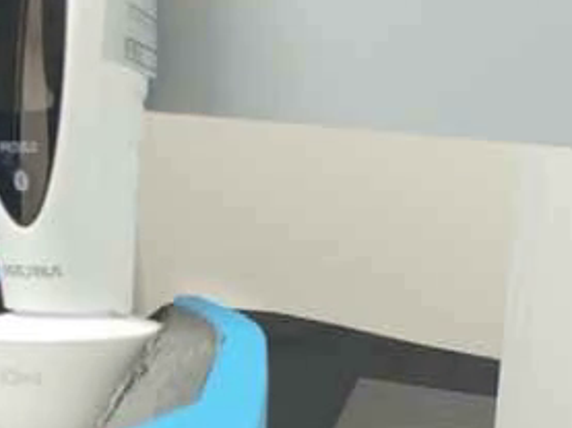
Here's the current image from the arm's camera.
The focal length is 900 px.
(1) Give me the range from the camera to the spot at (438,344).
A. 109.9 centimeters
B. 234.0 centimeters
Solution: A
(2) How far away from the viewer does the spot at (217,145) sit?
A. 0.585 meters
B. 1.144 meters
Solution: B
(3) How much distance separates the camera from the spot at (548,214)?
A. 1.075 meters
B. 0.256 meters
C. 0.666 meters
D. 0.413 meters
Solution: D
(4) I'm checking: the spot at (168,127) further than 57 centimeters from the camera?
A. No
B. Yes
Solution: B
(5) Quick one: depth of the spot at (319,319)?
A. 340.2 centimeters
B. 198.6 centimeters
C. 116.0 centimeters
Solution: C
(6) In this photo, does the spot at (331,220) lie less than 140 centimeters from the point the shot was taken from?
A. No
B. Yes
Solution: B
